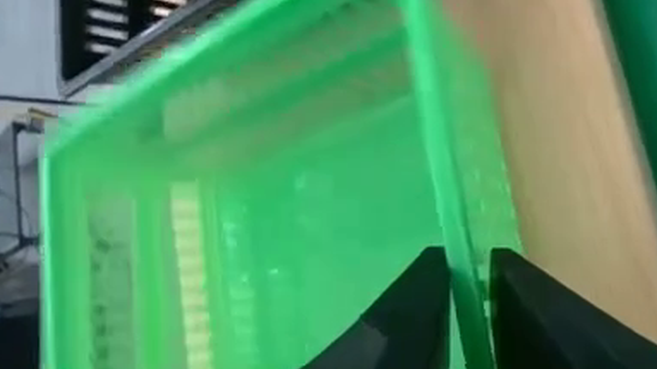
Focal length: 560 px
The green basket at (x=246, y=196) is how far from the camera?
[a] 4 inches
[b] 39 inches
[c] 18 inches
[d] 9 inches

d

From where this photo was taken, how far away is the spot at (x=220, y=35)?
[a] 6 inches
[b] 4 inches
[c] 1 inch
[d] 2 inches

a

From this vantage point, how far off is the spot at (x=127, y=326)?
[a] 8 inches
[b] 4 inches
[c] 2 inches
[d] 16 inches

a

Please tell me the depth of the spot at (x=443, y=120) as seen from the camera.
[a] 2 inches
[b] 4 inches

b

Distance of the spot at (x=220, y=35) relative to the green basket at (x=246, y=196)? A rough figure will do.

3 inches

Compute the depth of the spot at (x=352, y=280) in camera coordinates.
[a] 16 inches
[b] 5 inches
[c] 7 inches
[d] 11 inches

c

